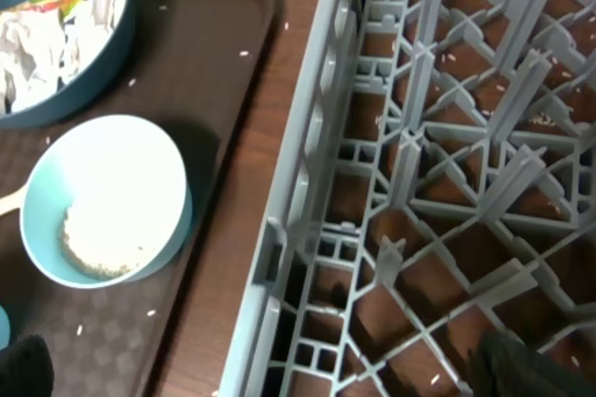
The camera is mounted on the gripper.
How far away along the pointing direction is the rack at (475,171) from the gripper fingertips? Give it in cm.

19.4

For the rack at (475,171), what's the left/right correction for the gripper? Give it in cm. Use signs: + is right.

14.0

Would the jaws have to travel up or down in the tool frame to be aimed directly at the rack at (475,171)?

down

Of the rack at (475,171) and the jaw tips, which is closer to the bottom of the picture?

the jaw tips

